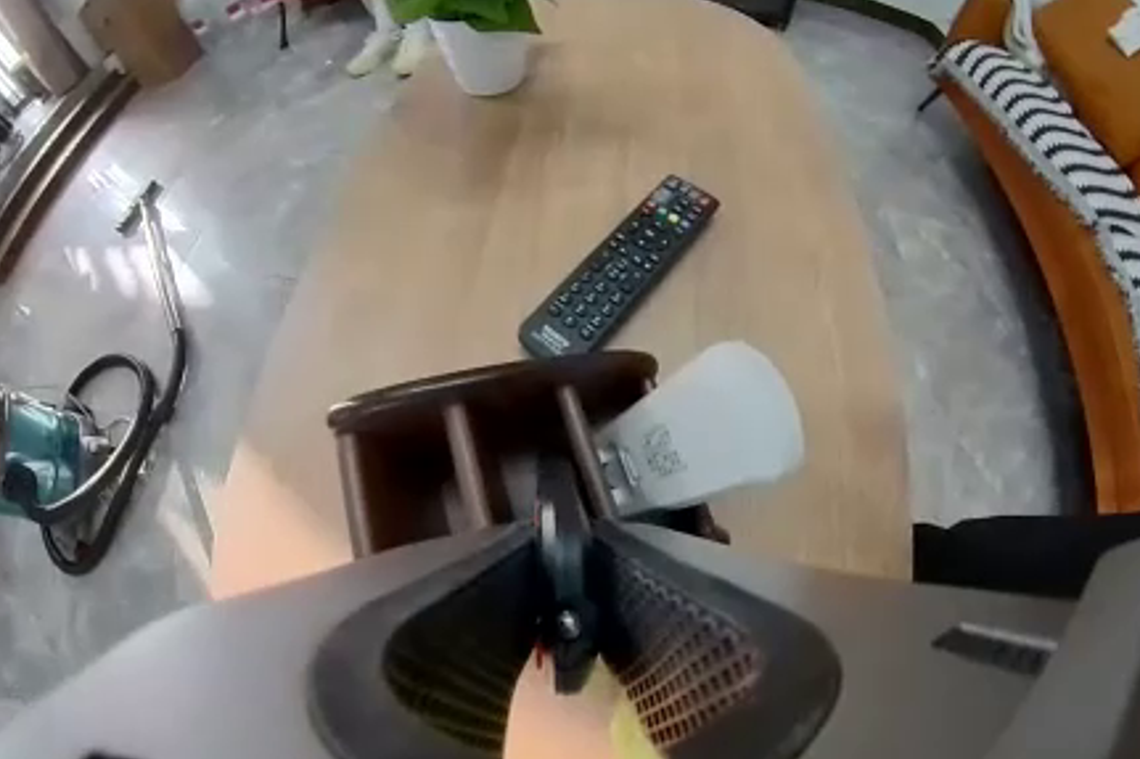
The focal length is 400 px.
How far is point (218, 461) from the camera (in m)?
0.715
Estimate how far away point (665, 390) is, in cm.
15.9
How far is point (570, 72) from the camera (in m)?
0.425
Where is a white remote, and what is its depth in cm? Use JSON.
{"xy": [710, 424], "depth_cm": 14.0}
